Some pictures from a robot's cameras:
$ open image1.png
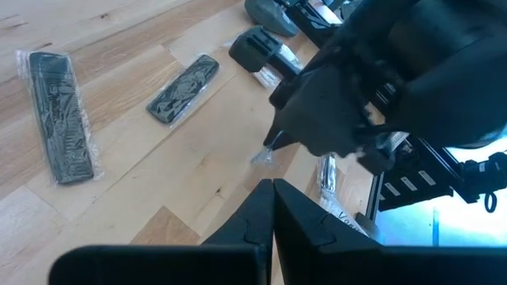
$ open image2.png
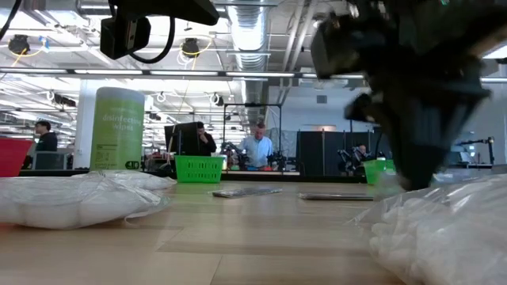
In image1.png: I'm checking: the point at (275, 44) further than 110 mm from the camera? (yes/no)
Yes.
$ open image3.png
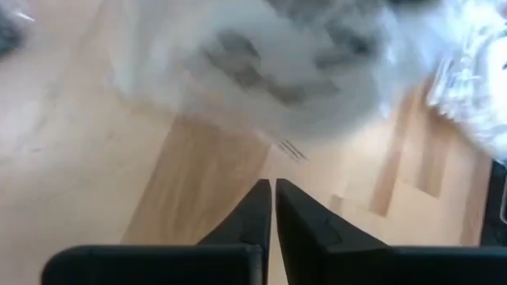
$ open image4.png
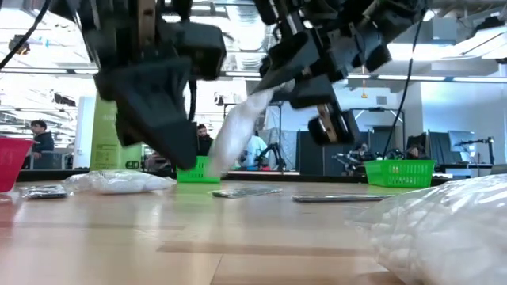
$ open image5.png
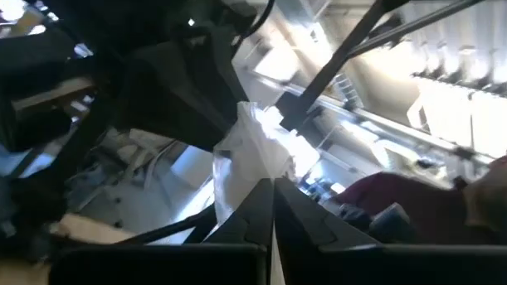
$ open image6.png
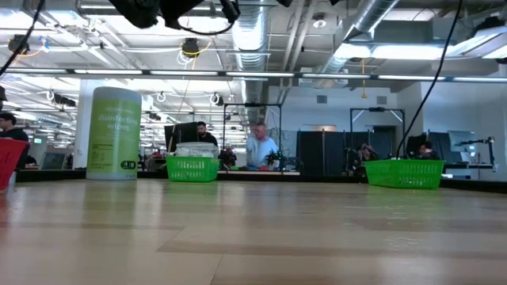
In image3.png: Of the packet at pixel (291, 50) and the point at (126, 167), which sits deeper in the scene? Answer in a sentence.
The packet at pixel (291, 50) is further away.
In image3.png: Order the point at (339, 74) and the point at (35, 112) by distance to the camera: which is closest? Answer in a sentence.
The nearer one is the point at (35, 112).
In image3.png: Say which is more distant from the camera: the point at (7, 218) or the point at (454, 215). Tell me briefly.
Looks like the point at (454, 215).
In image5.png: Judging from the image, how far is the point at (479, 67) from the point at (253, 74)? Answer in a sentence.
My estimate is 3071 mm.
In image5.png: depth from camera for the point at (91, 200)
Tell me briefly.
Roughly 2282 mm.
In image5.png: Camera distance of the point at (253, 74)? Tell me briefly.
Roughly 4626 mm.
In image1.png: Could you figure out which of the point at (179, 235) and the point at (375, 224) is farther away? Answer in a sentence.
That's the point at (375, 224).
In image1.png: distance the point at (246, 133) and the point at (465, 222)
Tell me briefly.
Approximately 3072 mm.
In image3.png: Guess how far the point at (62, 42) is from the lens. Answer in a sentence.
It's roughly 97 mm from the lens.
